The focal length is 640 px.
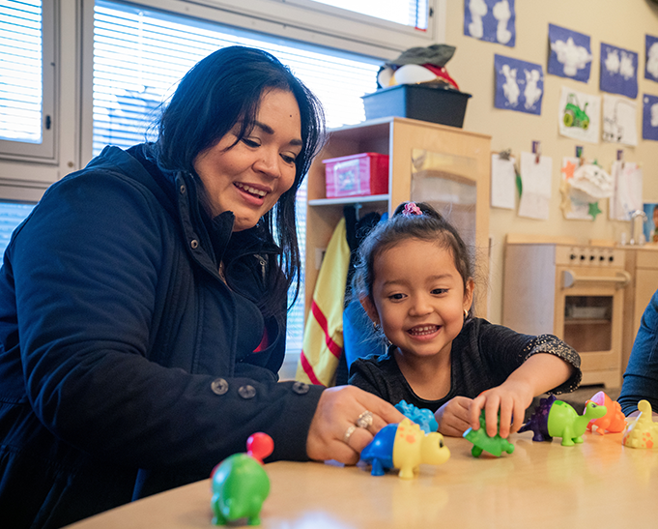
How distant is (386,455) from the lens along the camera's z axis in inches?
25.9

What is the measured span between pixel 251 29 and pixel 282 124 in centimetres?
194

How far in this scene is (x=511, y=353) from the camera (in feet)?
3.98

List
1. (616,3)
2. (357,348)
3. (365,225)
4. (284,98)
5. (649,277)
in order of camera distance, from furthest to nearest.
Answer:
(616,3), (649,277), (365,225), (357,348), (284,98)

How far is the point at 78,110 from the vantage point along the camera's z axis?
2445mm

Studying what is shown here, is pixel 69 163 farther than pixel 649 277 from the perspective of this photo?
No

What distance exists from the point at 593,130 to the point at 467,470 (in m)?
3.67

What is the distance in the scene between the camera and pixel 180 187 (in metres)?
0.91

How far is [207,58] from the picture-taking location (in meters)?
1.04

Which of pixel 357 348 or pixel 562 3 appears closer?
pixel 357 348

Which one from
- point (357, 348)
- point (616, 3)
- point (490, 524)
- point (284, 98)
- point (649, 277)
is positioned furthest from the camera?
point (616, 3)

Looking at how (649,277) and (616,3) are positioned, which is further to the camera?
(616,3)

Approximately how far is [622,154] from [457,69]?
1423 millimetres

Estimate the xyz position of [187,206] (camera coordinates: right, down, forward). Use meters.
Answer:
(-0.20, -0.08, 0.92)

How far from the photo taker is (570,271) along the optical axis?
9.78ft

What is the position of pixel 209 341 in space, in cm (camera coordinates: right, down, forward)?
(-17, 11, 90)

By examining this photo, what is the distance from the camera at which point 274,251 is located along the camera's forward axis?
1.23 m

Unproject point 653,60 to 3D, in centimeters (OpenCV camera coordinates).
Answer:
(214, -134, 421)

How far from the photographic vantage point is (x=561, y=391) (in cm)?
109

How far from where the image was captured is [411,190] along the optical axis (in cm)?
251

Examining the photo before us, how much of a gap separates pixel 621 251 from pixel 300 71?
1816 mm

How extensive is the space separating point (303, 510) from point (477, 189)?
238 cm

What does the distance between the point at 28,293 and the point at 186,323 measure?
22 centimetres
